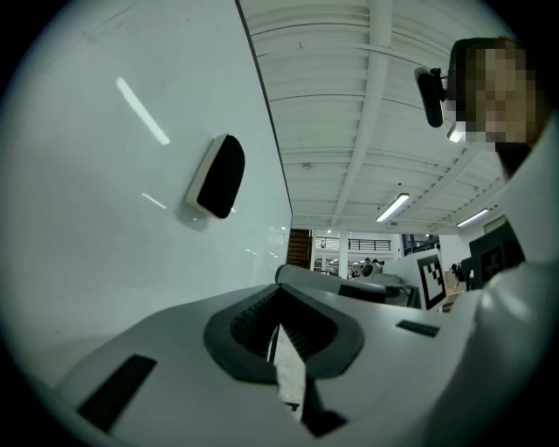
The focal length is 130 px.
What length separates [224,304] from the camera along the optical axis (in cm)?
6.7

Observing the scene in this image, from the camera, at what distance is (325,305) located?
0.068 metres

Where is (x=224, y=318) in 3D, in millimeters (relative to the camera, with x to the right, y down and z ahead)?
(-27, 47, 54)

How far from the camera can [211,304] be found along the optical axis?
0.064 metres

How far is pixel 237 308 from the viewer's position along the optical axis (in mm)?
63

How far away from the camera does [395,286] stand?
9.3cm

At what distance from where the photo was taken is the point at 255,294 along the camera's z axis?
8.4cm

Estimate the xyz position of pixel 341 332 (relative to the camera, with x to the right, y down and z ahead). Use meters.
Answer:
(0.027, 0.048, 0.045)

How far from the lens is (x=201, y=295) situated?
169mm

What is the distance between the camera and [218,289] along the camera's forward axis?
21.0 centimetres
